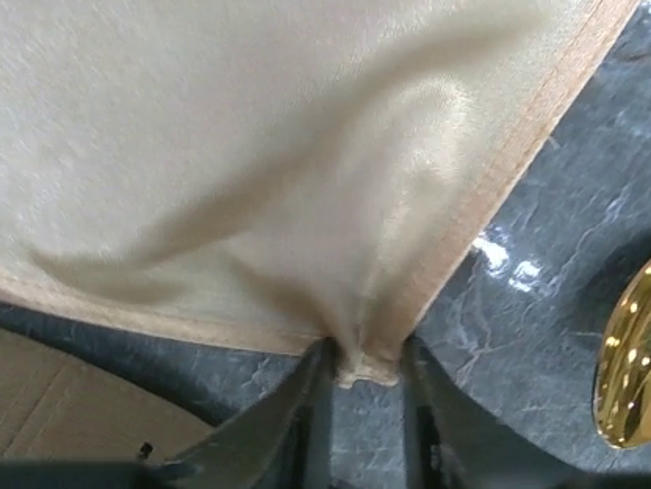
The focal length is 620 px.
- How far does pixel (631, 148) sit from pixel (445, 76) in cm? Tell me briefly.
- Roughly 4.2 centimetres.
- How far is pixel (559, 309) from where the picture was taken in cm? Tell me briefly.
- Depth: 14.1 centimetres.
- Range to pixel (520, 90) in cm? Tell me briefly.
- Pixel (520, 90) sits about 11.8 centimetres away.
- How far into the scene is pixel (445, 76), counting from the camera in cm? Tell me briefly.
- Maybe 11.7 centimetres.
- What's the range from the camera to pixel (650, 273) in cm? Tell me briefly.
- Estimated at 12.4 centimetres.
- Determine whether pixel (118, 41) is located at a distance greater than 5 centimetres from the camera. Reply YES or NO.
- YES
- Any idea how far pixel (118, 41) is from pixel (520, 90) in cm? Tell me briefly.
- About 7.8 centimetres, straight-line.
